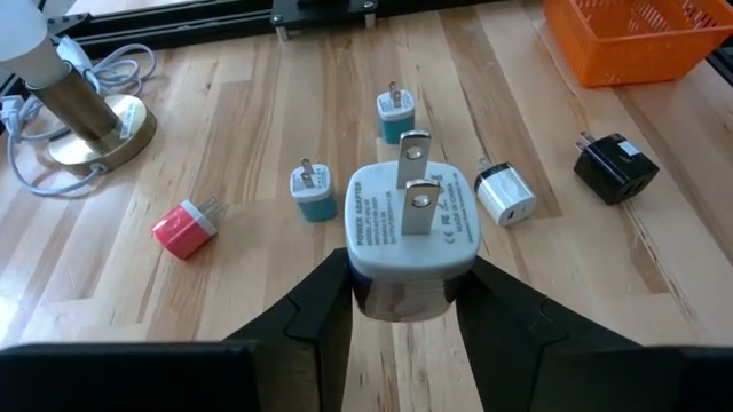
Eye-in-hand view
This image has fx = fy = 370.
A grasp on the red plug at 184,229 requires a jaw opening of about 0.034 metres.
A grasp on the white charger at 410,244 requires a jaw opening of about 0.028 metres.
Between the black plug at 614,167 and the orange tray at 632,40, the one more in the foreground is the black plug.
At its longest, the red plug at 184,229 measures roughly 0.052 metres.
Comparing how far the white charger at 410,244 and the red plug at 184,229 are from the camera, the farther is the red plug.
